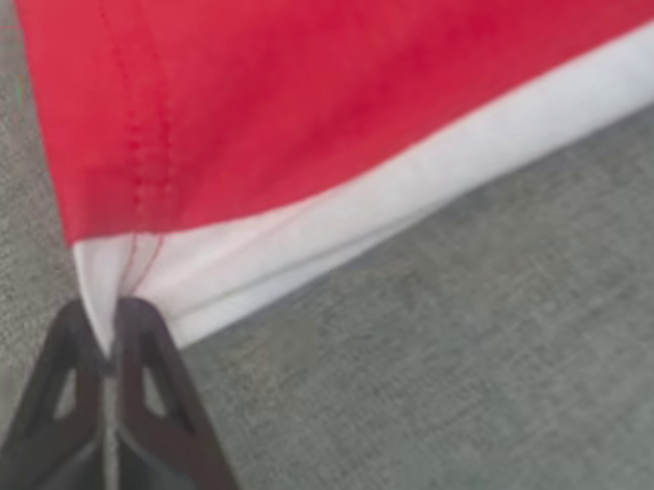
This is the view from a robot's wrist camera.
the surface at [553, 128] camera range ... 14.0 centimetres
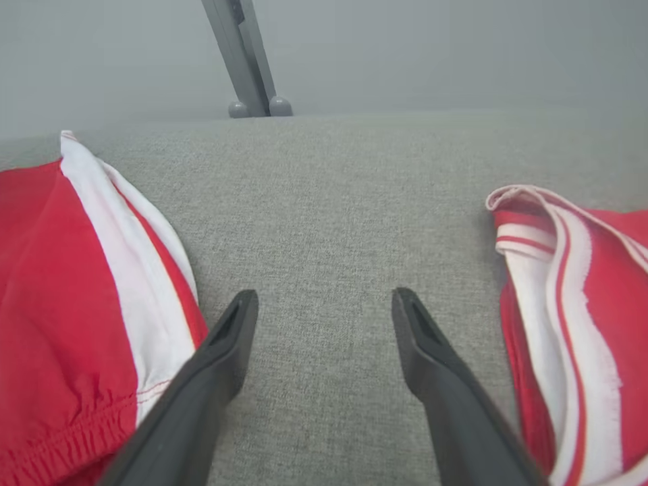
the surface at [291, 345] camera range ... 15.6 centimetres
